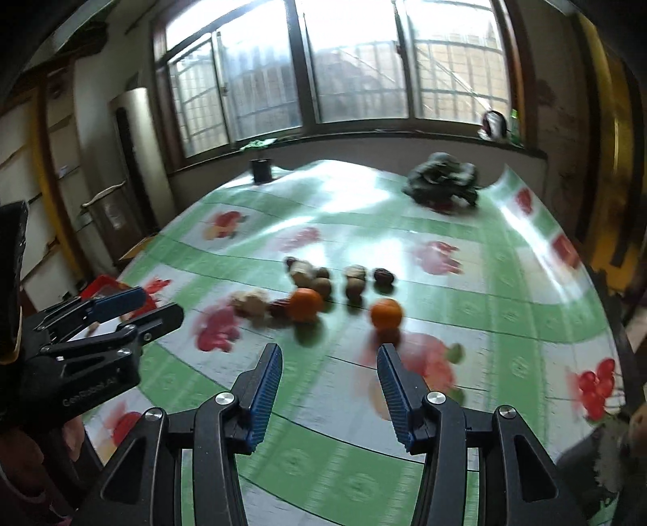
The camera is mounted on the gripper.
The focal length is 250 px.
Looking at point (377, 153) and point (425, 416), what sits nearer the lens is point (425, 416).
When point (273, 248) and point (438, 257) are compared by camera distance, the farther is point (273, 248).
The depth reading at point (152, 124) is 132.8 centimeters.
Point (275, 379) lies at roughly 10.0 centimeters from the camera.
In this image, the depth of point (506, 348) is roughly 18.5 centimeters.
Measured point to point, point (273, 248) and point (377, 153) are 108.8 centimeters apart.
